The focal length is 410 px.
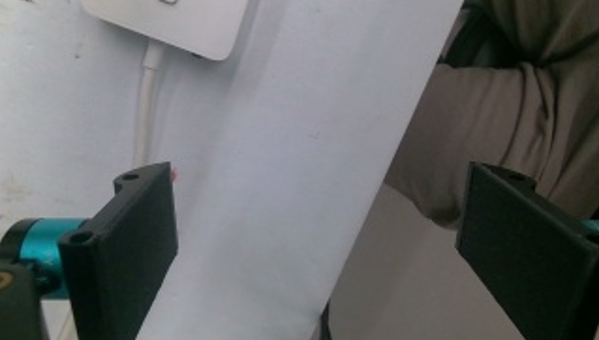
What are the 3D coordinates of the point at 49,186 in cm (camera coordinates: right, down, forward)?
(-16.8, 1.1, 26.4)

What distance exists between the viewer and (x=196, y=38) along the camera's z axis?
228 mm

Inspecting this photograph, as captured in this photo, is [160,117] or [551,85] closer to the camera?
[160,117]

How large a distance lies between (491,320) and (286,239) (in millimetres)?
1072

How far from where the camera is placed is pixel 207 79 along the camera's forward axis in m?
0.264

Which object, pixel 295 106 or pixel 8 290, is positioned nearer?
pixel 8 290

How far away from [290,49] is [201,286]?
18.1 cm

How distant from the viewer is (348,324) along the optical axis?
1071 mm

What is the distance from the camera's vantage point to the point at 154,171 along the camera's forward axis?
99 millimetres

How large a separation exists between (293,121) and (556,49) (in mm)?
352

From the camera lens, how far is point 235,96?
0.882 feet

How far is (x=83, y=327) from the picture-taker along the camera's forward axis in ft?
0.240

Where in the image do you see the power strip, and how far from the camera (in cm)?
[179, 2], 22.2 cm

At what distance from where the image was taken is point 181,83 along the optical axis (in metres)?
0.261

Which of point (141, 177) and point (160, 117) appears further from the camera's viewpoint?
point (160, 117)

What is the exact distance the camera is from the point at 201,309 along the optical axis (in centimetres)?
30.4

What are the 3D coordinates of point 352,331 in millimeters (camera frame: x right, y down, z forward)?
(139, 432, 1078)

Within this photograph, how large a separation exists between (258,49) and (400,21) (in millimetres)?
96
